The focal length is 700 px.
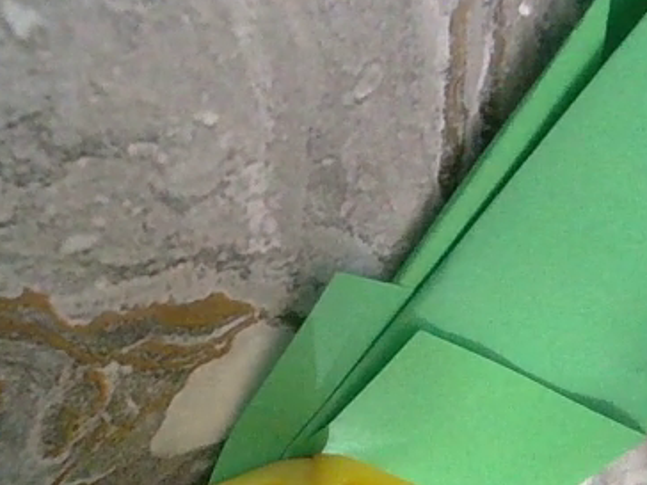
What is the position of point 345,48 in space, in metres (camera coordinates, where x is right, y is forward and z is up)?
(0.002, 0.066, 0.018)

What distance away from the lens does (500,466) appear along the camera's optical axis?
0.120 metres

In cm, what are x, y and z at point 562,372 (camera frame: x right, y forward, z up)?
(4.0, 11.8, -2.2)

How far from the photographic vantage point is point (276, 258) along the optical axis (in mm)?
73

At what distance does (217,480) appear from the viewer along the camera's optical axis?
8.2cm

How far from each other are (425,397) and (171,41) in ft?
0.200

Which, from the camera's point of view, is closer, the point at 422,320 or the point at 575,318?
the point at 422,320

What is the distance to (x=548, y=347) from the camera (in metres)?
0.111

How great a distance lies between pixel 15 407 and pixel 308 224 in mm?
33

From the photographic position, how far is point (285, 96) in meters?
0.065

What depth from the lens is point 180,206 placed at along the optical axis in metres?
0.063

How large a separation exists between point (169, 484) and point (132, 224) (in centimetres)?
3.4

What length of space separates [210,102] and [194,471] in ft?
0.144

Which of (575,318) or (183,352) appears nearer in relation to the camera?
(183,352)

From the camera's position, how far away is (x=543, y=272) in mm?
100

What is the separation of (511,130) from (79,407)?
0.057m

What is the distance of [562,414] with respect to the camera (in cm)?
12.5

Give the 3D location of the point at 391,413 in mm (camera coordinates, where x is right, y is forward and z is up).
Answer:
(9, 94, -23)

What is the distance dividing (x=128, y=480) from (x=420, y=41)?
0.183 ft

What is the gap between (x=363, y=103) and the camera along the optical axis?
0.070 m
